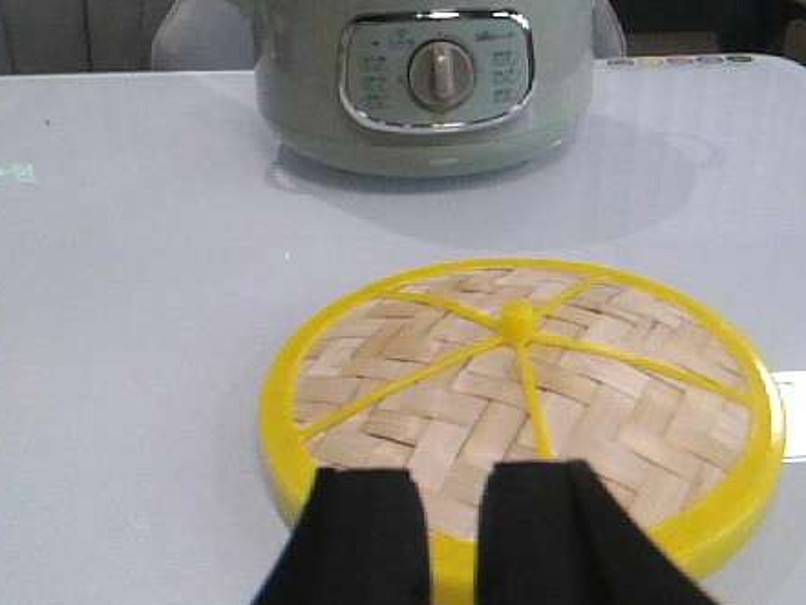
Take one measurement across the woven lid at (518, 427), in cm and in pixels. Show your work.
True size ≈ 21.0 cm
Opposite edges: (269, 465), (773, 389)
Size in the image = sqrt((773 - 269)^2 + (465 - 389)^2) = 510 px
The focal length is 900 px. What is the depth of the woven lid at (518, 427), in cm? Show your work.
Distance from the camera = focal length * true size / size in the image = 900 * 21.0 / 510 = 37.1 cm
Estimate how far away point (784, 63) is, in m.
0.861
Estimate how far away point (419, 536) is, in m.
0.097
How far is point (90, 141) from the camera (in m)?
0.703
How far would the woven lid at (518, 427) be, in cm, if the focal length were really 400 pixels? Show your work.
Distance from the camera = focal length * true size / size in the image = 400 * 21.0 / 510 = 16.5 cm
